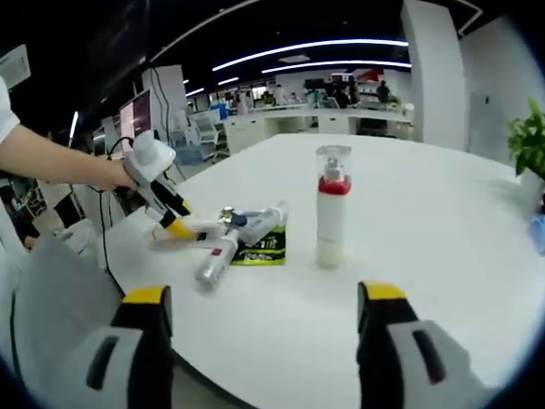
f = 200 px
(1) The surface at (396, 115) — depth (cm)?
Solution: 225.6
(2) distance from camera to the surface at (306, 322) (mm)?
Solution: 197
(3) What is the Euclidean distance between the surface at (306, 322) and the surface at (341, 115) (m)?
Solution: 2.366
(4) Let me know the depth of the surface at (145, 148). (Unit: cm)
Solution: 23.7
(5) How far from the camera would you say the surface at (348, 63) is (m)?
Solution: 4.177
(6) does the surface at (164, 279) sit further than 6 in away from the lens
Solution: Yep
